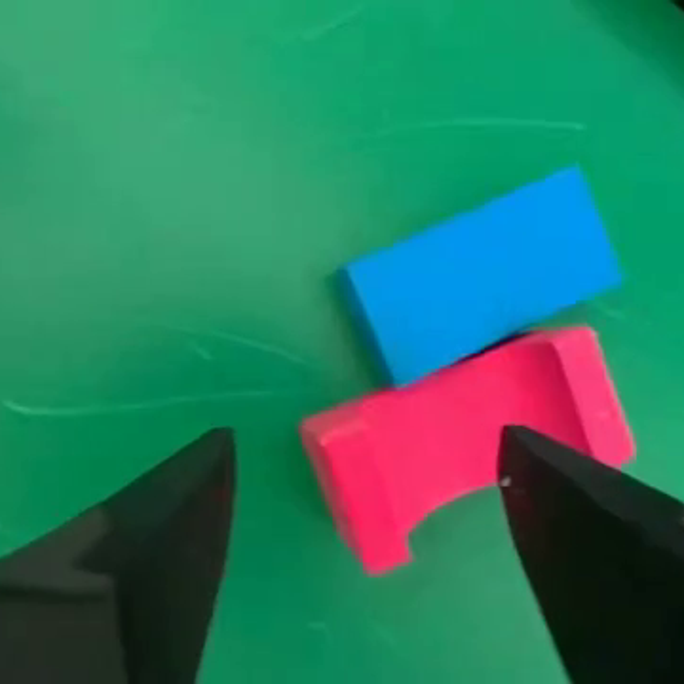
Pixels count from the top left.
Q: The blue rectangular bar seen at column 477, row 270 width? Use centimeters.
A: about 2.8 cm
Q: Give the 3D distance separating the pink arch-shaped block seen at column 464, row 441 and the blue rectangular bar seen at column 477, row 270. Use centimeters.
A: about 3.7 cm
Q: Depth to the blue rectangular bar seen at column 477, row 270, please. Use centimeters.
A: about 13.3 cm
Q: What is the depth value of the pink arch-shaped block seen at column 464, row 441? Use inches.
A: about 5.2 in
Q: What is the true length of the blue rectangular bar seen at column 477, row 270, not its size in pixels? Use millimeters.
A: about 60 mm
